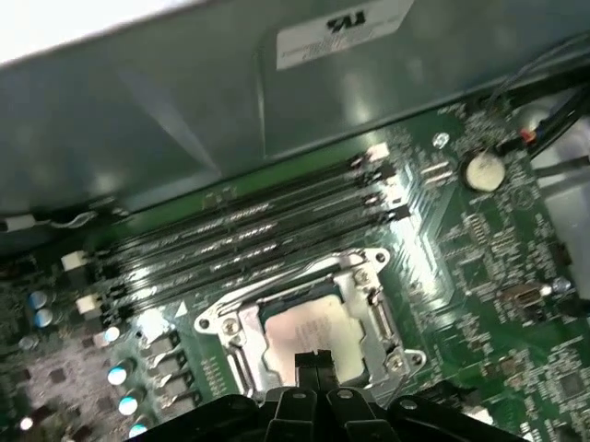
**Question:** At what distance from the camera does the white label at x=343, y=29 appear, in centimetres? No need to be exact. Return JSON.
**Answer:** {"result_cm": 8}

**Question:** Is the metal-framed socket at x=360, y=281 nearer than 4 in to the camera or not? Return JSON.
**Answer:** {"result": false}

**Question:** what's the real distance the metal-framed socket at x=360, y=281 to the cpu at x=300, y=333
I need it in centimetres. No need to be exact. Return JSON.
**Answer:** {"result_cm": 4}

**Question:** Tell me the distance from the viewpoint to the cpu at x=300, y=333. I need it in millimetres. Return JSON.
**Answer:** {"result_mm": 176}

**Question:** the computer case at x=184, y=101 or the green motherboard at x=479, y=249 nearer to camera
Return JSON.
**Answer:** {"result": "computer case"}

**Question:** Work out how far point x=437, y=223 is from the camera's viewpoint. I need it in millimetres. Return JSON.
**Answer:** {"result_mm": 190}

